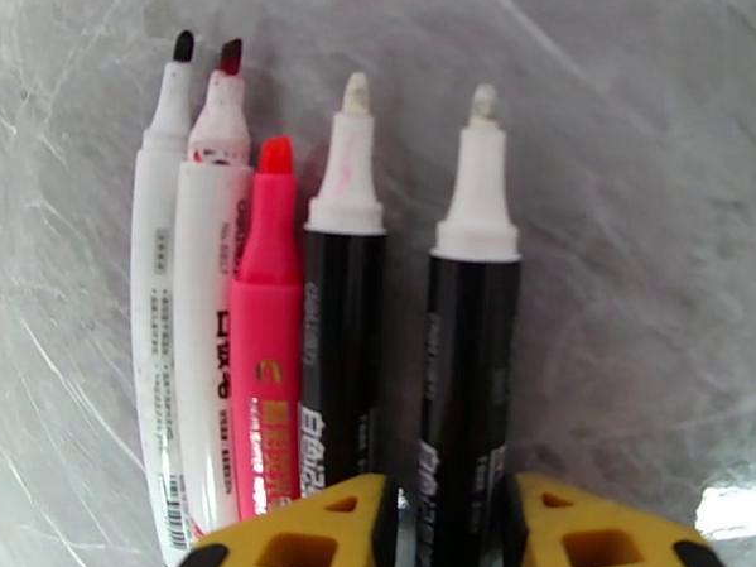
Q1. In pixel coordinates with the origin at the top-left and y increasing downward, which has the larger y value: the red pen seen at [266, 292] or the bare white nib seen at [357, 89]?
[1] the bare white nib
[2] the red pen
A1. [2] the red pen

Q2. Treating the image as a 2D array with row 0 at the bottom, is the bare white nib seen at [357, 89] in a lower-numbered row than the red pen seen at [266, 292]?
[1] no
[2] yes
A2. [1] no

